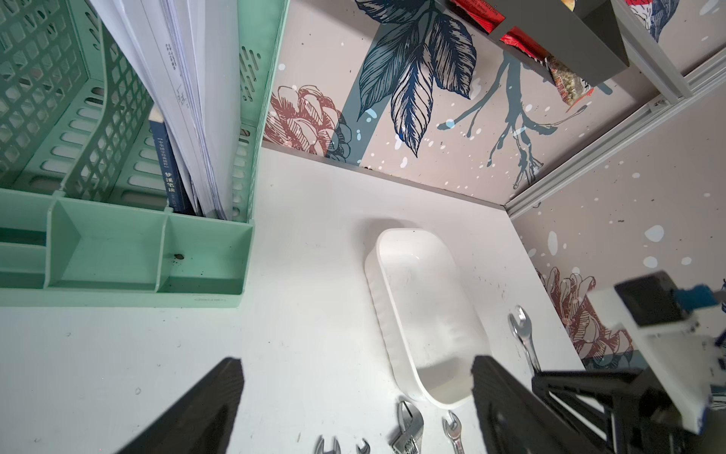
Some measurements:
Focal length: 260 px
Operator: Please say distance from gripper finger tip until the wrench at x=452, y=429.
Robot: 388 mm.
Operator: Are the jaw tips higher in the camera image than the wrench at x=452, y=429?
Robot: Yes.
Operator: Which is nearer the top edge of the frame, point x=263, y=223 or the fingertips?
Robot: Point x=263, y=223.
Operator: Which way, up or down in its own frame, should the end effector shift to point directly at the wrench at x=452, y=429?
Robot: Down.
